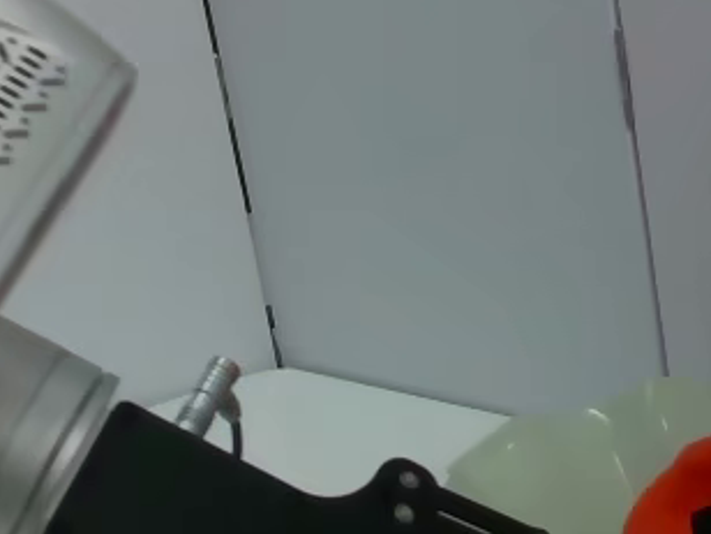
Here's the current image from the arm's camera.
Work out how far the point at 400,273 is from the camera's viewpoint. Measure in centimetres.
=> About 86.3 cm
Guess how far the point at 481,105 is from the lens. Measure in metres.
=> About 0.749 m
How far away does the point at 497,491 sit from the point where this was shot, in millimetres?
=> About 580 mm
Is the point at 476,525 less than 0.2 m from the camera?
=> No
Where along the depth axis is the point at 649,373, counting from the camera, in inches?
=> About 27.3 in
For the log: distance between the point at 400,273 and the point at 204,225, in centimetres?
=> About 18.8 cm
